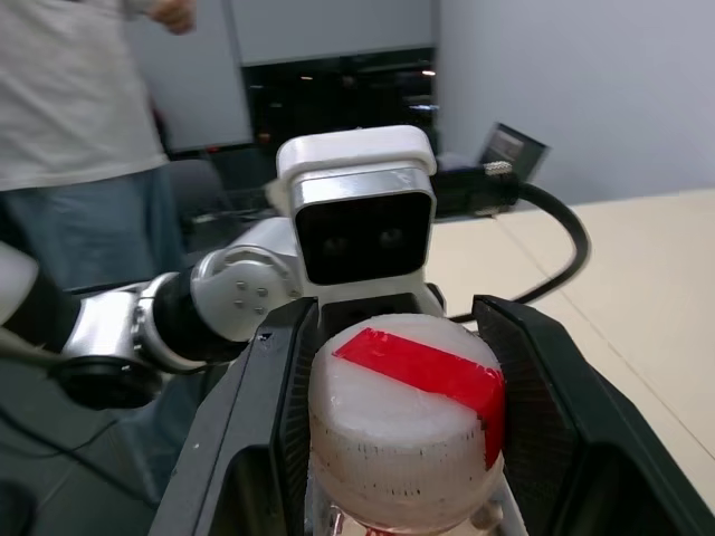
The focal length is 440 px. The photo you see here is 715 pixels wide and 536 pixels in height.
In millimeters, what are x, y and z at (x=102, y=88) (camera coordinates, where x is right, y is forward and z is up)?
(-504, 873, 361)

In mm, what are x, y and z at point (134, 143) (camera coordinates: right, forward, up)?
(-458, 916, 262)

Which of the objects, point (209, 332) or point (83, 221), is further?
point (83, 221)

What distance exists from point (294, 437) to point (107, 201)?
3.175 ft

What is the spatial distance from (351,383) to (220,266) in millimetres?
165

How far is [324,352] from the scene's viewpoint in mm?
90

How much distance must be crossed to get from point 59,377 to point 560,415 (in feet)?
0.940

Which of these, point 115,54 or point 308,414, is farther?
point 115,54

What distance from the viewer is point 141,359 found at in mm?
264

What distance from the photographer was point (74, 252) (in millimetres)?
879

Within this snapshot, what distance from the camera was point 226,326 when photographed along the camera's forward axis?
0.789 ft

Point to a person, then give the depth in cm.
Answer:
(77, 99), 85.5 cm

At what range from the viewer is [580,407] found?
63 millimetres

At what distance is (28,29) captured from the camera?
0.812 metres

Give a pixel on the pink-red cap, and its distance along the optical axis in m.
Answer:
(404, 409), 0.075 m

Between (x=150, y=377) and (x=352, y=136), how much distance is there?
21.7 cm

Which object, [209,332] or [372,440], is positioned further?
[209,332]

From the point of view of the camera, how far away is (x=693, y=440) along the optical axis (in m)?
0.318

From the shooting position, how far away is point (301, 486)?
7.2 cm
